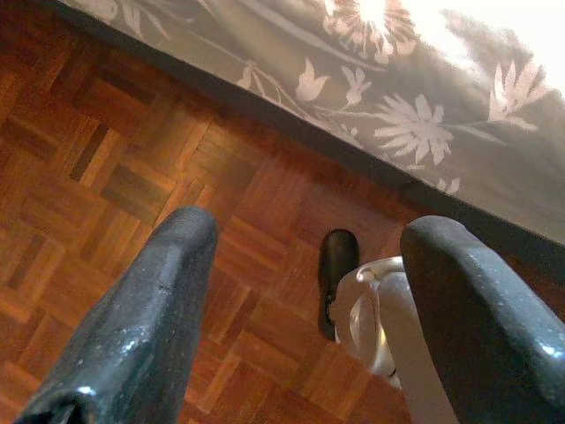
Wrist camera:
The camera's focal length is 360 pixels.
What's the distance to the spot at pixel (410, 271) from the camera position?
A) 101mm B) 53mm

A

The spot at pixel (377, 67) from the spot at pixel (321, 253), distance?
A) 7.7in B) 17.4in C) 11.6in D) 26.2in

B

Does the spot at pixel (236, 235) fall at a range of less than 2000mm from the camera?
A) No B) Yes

B

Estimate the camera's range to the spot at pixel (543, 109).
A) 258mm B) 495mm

A

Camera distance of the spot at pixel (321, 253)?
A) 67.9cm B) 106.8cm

A

